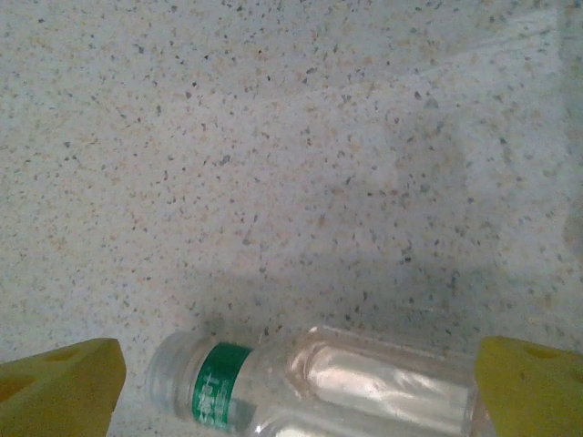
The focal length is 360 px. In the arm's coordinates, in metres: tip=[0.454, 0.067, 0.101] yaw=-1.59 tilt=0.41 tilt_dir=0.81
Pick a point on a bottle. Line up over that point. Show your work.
Bottle: at (329, 382)
Going straight down, the gripper lands at: (352, 261)
Gap right in the image ≈ -0.002 m
Gap up in the image ≈ -0.040 m
Image right, in the arm's axes = (cos(yaw), sin(yaw)) = (cos(-1.59), sin(-1.59)) = (-0.019, -1.000)
Image up, in the arm's axes = (-sin(yaw), cos(yaw)) = (1.000, -0.019)
Move = gap right × image right + gap up × image up = -0.002 × (-0.019, -1.000) + (-0.040) × (1.000, -0.019) = (-0.040, 0.003) m
Target = tip + move = (0.454, 0.067) + (-0.040, 0.003) = (0.414, 0.070) m
Distance to move = √((-0.040)² + 0.003²) = 0.040 m
Lined up to begin with (within 0.02 m)? 0.040 ≥ 0.02, so no
